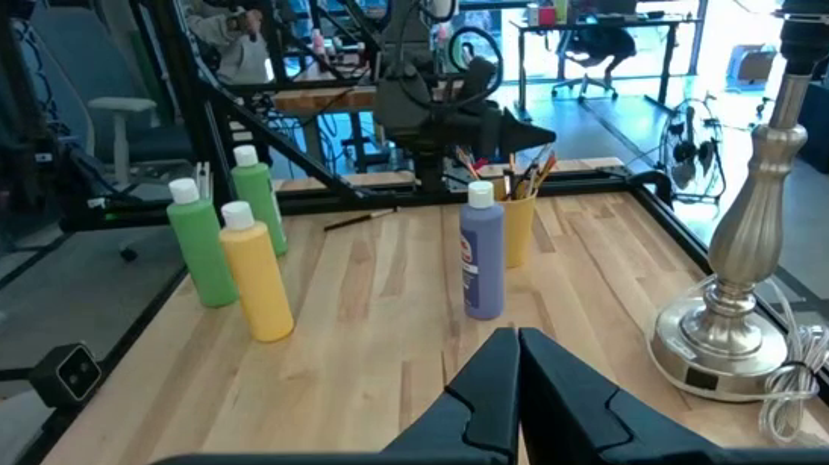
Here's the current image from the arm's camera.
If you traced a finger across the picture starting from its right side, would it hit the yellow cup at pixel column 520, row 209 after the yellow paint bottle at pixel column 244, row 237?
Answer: no
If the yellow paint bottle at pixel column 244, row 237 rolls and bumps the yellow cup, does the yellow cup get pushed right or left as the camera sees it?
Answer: right
